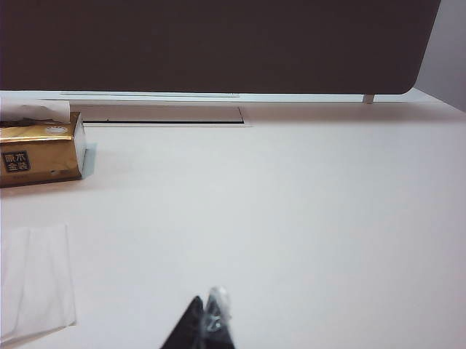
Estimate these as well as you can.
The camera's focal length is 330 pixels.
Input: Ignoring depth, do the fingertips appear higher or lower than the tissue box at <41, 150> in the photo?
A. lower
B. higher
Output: A
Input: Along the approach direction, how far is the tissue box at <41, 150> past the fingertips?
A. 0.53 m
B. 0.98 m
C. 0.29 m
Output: C
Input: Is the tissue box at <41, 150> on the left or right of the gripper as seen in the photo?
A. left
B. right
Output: A
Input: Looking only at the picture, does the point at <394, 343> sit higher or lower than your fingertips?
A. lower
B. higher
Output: A
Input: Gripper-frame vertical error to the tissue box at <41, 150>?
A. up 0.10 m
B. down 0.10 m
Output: B
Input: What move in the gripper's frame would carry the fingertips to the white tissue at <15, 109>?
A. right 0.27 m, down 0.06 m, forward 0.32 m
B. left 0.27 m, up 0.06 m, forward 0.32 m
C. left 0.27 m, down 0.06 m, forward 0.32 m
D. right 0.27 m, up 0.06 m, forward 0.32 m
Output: C
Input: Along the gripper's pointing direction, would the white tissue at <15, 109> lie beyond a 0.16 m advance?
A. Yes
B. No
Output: A
